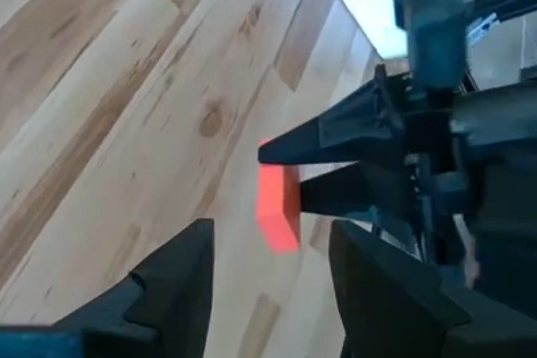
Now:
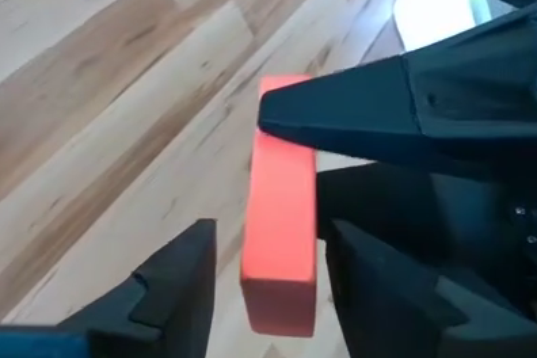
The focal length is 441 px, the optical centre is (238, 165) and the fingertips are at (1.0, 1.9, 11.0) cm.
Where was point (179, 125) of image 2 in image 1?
[122, 103]
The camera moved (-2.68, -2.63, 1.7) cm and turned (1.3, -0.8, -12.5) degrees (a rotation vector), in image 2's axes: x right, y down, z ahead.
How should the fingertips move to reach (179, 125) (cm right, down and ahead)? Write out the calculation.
Match in image 1: (122, 103)
Lens distortion: small
Corrected for the turn = (122, 103) rotated by (-1.3, 0.8, 12.5) degrees = (144, 91)
Shift in x = 144 − 179 = -35 px
Pixels from centre = 144 − 238 = -94 px
Depth = (focal length × move right − pixels from centre × move ahead) ÷ shift = (441 × (-2.68) − (-94) × 1.7) ÷ (-35) = (-1181.88 − (-159.8)) ÷ (-35) = -1022.08 ÷ (-35) = 29.2 cm
Right of the camera = (x − centre x) × depth ÷ focal length = (179 − 238) × 29.2 ÷ 441 = -3.9 cm
Down from the camera = (y − centre y) × depth ÷ focal length = (125 − 165) × 29.2 ÷ 441 = -2.6 cm
From the fingertips = (right, down, depth) − fingertips = (-3.9, -2.6, 29.2) − (1.0, 1.9, 11.0) = (-4.9, -4.5, 18.2) cm
Would the fingertips close on that exact spot? no
